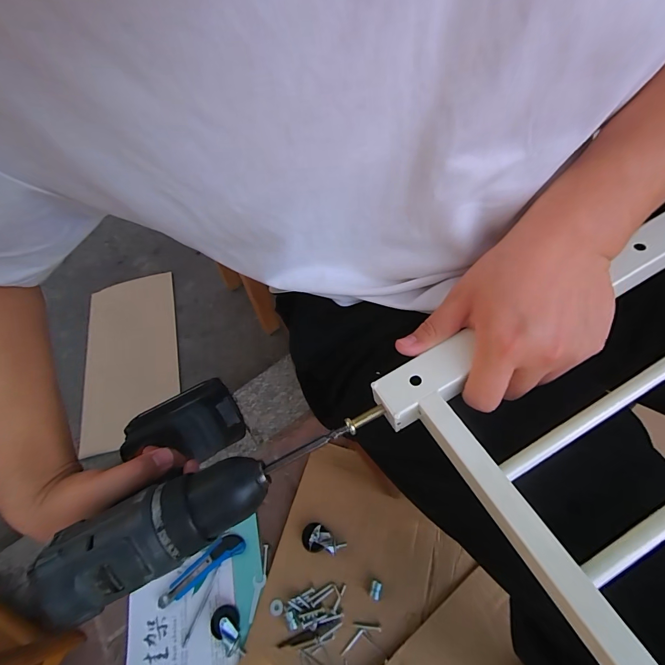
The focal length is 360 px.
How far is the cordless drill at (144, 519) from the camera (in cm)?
30.9
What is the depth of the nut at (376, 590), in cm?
59.8
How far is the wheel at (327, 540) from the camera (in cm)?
62.9
